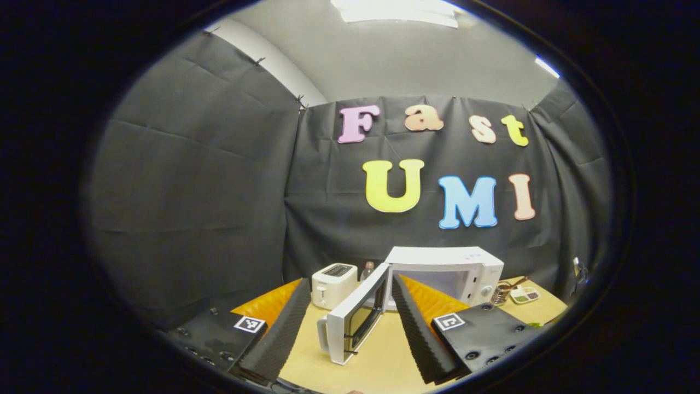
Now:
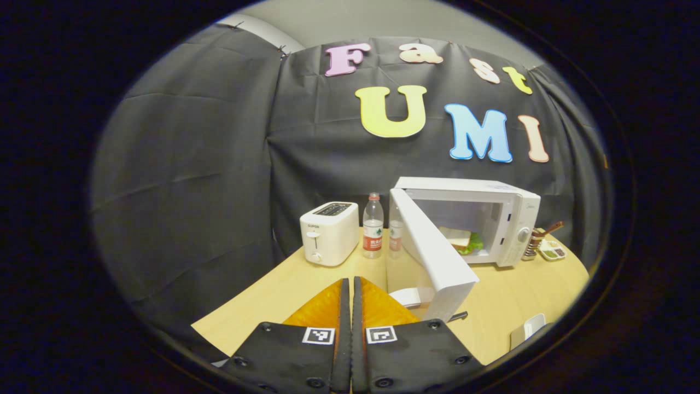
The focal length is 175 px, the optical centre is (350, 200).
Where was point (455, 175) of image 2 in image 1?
[442, 243]
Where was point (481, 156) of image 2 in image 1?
[467, 224]
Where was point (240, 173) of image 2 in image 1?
[261, 228]
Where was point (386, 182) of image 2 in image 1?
[382, 250]
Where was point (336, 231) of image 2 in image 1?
[339, 287]
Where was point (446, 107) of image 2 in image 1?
[440, 180]
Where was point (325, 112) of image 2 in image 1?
[336, 182]
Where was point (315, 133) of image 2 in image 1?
[327, 201]
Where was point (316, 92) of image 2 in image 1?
[329, 159]
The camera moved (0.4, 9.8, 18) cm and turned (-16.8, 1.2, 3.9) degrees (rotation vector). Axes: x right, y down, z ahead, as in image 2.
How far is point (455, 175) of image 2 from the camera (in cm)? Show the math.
Same point in image 1: (442, 243)
Lens distortion: too large to triangulate
Depth by eye ≈ 69.3 cm
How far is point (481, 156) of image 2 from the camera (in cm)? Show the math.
Same point in image 1: (467, 224)
Lens distortion: too large to triangulate
Depth by eye ≈ 63.6 cm
